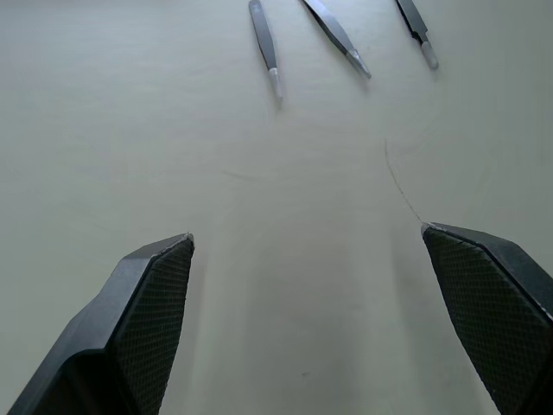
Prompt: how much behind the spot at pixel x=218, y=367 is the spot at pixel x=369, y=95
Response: Roughly 6.0 cm

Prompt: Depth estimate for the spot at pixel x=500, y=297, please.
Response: Roughly 6.6 cm

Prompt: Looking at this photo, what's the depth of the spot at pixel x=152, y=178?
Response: Roughly 13.9 cm

